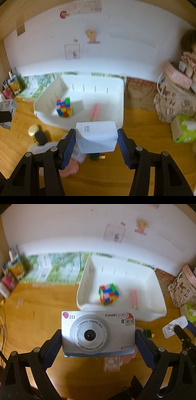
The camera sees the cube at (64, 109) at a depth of 31.3 centimetres.
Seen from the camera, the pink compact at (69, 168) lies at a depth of 19.4 centimetres.
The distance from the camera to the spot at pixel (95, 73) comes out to 40.2 centimetres.
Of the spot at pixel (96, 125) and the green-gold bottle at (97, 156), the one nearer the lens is the spot at pixel (96, 125).
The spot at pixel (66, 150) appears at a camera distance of 7.3 centimetres.
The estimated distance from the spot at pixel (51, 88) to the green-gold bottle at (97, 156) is 33.5 centimetres.
